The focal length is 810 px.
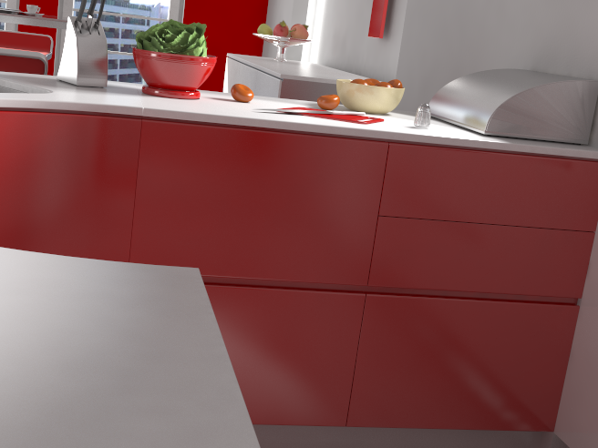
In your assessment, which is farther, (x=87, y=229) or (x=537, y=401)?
(x=537, y=401)

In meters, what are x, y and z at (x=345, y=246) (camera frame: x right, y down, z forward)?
(0.12, 0.05, 2.03)

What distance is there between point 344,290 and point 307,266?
12 centimetres

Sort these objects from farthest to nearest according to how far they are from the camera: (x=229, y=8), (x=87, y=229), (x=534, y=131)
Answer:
1. (x=229, y=8)
2. (x=534, y=131)
3. (x=87, y=229)

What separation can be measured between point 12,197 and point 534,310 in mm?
1361

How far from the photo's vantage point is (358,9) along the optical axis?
495cm

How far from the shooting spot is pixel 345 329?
2085mm

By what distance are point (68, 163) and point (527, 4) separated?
157cm

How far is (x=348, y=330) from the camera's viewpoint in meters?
2.09

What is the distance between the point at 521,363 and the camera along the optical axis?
2230 mm

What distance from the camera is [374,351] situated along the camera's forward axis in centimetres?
212

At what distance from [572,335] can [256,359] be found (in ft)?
2.84

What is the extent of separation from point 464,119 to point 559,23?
45cm

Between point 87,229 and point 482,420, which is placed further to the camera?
point 482,420

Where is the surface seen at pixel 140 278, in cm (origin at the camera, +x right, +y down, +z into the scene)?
(-13, 4, 66)

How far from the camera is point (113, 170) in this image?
1.84m

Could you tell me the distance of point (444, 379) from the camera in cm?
219

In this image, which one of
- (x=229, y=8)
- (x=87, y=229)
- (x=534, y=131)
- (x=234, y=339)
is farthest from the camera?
(x=229, y=8)

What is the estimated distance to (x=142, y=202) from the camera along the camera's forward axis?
188cm

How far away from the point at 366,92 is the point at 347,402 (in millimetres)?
860

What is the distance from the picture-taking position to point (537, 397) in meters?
2.27

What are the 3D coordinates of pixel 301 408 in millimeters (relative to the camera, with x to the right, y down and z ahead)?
(4, 475, 2115)

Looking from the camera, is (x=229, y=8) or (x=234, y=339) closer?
(x=234, y=339)
